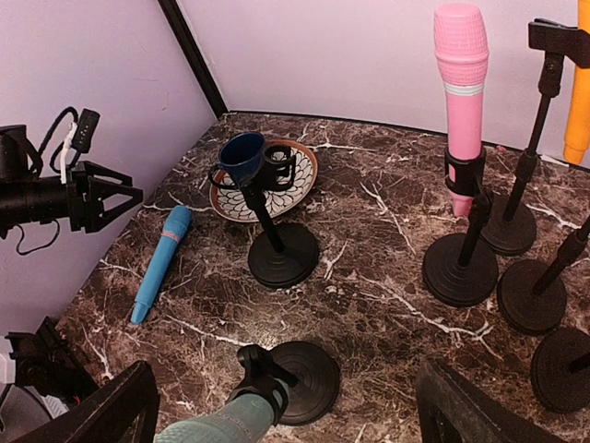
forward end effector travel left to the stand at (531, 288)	19.3 cm
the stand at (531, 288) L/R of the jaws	right
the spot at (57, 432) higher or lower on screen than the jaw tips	lower
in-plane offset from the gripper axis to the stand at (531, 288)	right by 32.1 cm, down by 13.1 cm
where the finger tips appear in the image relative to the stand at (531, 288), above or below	below
